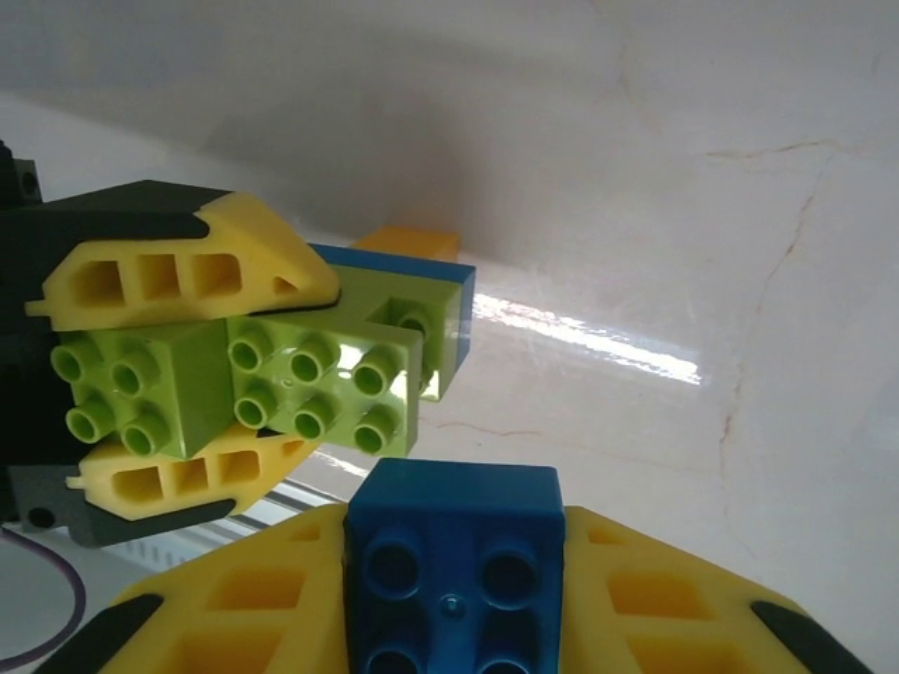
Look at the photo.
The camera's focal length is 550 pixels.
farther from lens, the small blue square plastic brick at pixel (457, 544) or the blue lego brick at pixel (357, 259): the blue lego brick
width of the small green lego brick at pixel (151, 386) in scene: 0.035 metres
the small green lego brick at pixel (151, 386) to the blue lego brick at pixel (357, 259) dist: 0.076 metres
